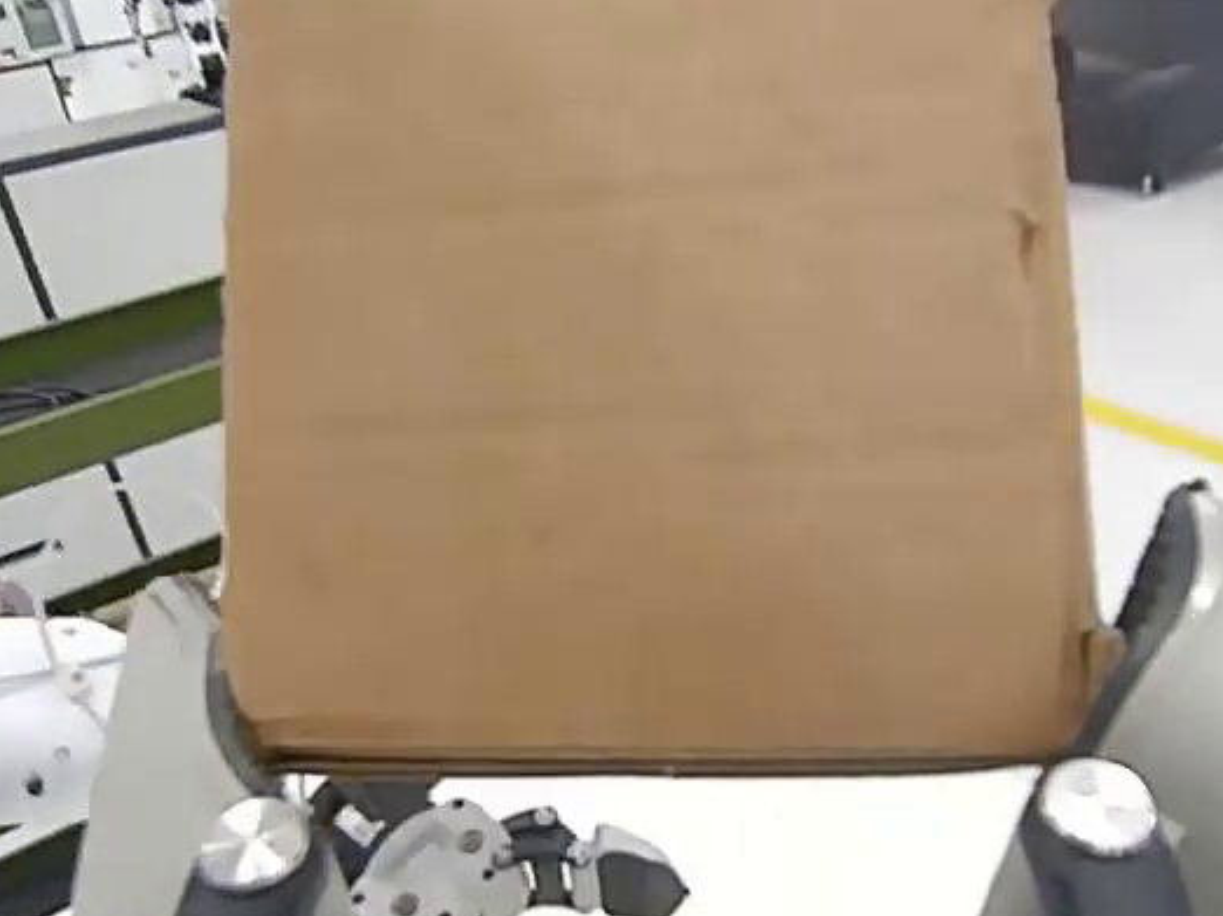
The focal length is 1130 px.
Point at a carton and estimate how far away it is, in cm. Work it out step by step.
Position in the image: (640, 317)
Edges: (224, 376), (1076, 307)
Apparent span = √((1076 − 224)² + (376 − 307)²) = 855 px
Actual span ≈ 7.7 cm
Distance = focal length × actual span / apparent span = 1130 × 7.7 / 855 = 10.2 cm
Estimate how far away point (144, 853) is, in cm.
9.2
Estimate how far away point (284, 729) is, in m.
0.103
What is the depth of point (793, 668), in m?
0.095
